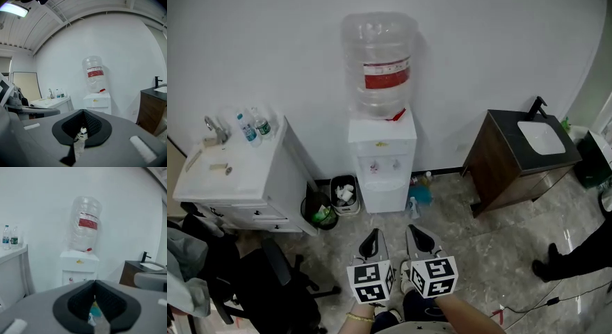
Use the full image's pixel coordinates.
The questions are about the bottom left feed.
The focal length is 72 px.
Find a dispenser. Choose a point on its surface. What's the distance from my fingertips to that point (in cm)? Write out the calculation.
Where the fingertips would meet: at (96, 277), depth ≈ 11.0 cm
Dispenser: at (77, 268), depth ≈ 48.2 cm
Forward = object depth − fingertip depth = 48.2 − 11.0 = 37.2 cm
Right of the fingertips ≈ -10.5 cm
Down from the fingertips ≈ 11.5 cm
Straight-line distance = √(forward² + right² + down²) = √(37.2² + (-10.5)² + 11.5²) = 40.3 cm
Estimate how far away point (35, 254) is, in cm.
61.2
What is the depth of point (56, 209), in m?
0.614
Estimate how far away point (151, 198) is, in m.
1.005
